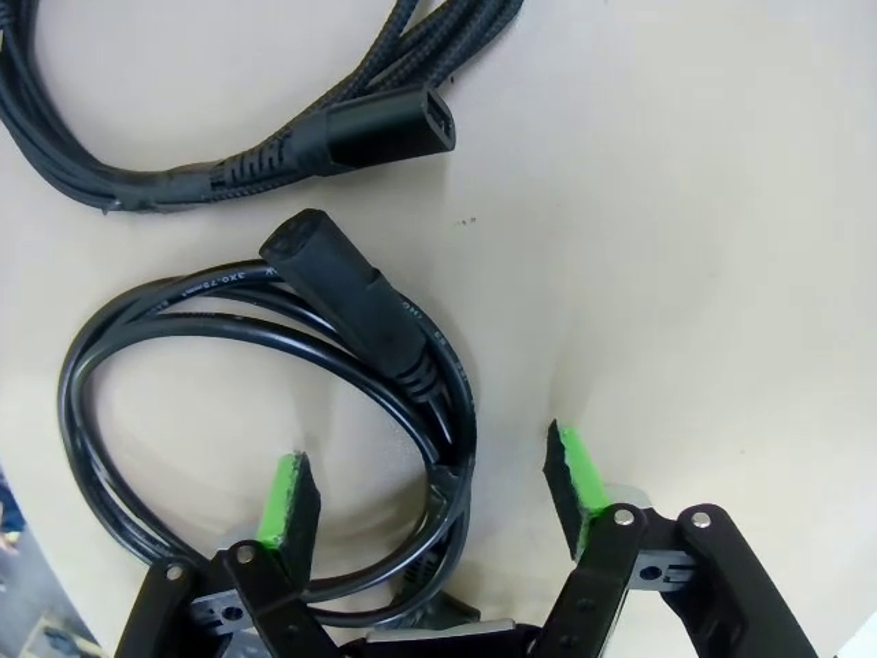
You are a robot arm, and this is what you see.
What width must the gripper clear to close on the chunky black two-pin plug at (309, 250)? Give it in mm. Roughly is fine. Use a full sentence.
Answer:
The estimated width of the chunky black two-pin plug at (309, 250) is 16 millimetres.
